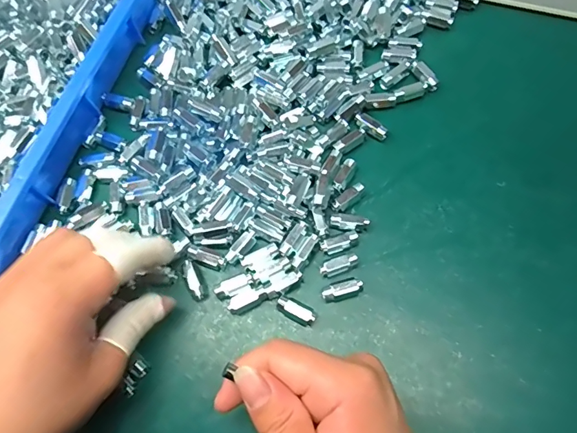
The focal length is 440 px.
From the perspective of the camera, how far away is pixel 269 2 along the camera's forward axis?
38.9cm

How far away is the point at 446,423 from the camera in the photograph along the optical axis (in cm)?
26.9

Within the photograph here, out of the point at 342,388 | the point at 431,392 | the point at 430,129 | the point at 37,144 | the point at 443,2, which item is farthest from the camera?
the point at 443,2

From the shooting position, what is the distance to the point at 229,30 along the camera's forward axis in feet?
1.232

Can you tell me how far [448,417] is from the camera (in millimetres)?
271

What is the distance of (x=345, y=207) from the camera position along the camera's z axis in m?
0.322

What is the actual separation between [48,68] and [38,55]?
1.3 cm

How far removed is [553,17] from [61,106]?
1.316 feet

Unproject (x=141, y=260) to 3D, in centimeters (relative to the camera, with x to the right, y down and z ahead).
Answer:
(-8.7, 2.6, 25.8)

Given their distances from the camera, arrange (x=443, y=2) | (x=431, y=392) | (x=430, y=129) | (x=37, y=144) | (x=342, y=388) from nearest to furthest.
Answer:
(x=342, y=388) → (x=431, y=392) → (x=37, y=144) → (x=430, y=129) → (x=443, y=2)

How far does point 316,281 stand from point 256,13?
243 millimetres

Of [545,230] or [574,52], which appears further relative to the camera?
[574,52]

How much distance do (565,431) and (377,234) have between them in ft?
0.555

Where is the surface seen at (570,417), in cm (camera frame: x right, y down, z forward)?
(17.8, 12.7, 27.5)

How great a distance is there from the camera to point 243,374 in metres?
0.213

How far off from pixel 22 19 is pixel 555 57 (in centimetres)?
44.5

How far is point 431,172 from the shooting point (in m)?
0.331

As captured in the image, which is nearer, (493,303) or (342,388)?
(342,388)

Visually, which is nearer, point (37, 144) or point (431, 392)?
point (431, 392)

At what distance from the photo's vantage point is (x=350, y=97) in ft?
1.146

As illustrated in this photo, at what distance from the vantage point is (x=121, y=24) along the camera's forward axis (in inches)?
13.67

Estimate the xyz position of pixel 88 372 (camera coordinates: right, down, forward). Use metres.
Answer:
(-0.104, 0.081, 0.226)
